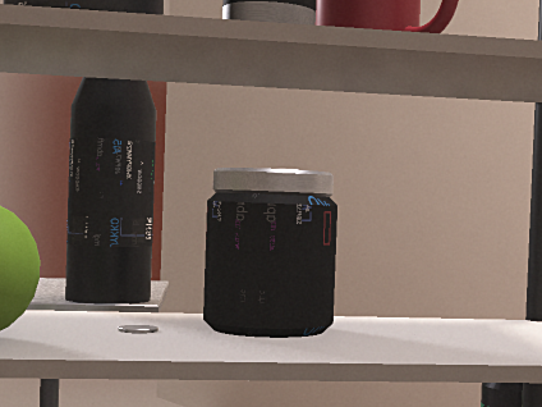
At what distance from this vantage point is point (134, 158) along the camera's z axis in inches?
28.00

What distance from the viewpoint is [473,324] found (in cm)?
67.3

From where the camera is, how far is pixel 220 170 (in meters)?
0.60

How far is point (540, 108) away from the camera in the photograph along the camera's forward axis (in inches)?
27.70

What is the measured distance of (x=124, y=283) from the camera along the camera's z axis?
2.326 ft

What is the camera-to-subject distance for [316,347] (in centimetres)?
54.6

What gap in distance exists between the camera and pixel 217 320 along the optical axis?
58.8cm
